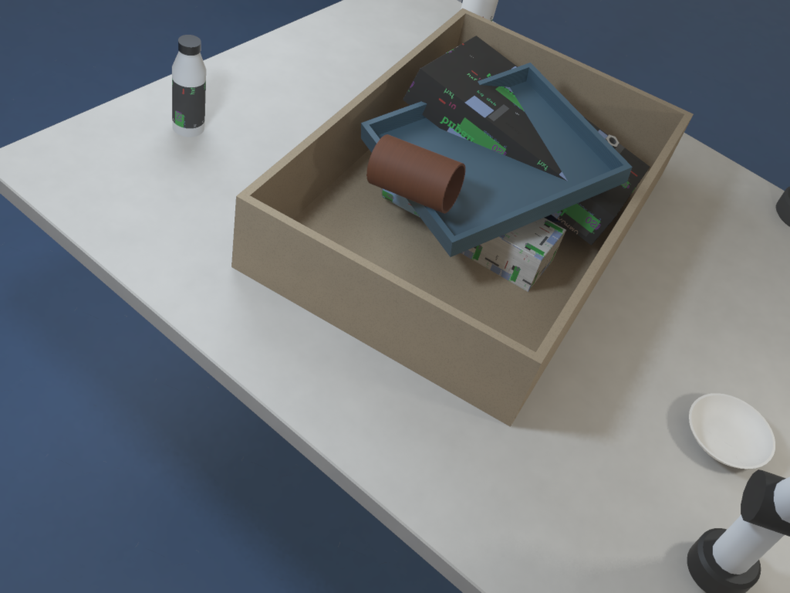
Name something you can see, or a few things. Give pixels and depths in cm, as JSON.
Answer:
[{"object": "bowl", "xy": [731, 431], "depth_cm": 108.5}, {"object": "mug", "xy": [416, 173], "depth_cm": 108.7}]

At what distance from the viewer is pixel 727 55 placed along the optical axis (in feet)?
10.133

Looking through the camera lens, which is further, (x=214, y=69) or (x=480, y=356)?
(x=214, y=69)

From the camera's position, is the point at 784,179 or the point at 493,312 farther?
the point at 784,179

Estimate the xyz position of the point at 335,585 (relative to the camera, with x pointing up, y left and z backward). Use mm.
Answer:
(-503, 103, -1545)

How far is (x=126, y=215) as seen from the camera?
1.150 metres

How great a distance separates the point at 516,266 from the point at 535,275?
0.090 ft

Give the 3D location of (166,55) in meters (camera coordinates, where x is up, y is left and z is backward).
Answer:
(0.675, 0.642, -2.495)

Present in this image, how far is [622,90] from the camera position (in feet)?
4.467

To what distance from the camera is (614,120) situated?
1.399 metres

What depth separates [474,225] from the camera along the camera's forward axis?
1138 mm

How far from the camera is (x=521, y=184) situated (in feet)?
3.884

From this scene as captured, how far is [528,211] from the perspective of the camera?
1.123m

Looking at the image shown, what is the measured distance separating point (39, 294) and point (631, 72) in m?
1.972

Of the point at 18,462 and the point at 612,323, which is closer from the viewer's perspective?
the point at 612,323

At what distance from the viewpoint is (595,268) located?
3.495 ft

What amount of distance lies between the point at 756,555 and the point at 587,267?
0.472m

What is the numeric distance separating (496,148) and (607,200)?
166 mm
